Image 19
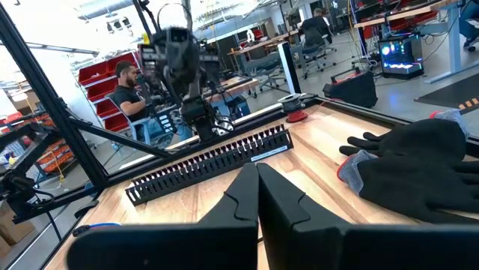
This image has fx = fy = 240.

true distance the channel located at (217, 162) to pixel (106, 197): 0.36 m
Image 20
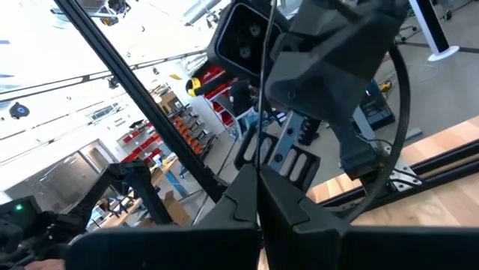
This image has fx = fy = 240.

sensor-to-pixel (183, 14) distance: 4.50 m
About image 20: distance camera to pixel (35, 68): 2.85 m
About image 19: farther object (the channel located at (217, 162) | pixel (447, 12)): pixel (447, 12)
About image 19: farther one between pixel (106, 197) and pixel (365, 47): pixel (365, 47)
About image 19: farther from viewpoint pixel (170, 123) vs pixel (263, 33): pixel (263, 33)
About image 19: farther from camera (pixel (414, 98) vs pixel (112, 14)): pixel (112, 14)
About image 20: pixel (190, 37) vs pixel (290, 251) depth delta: 4.71 m
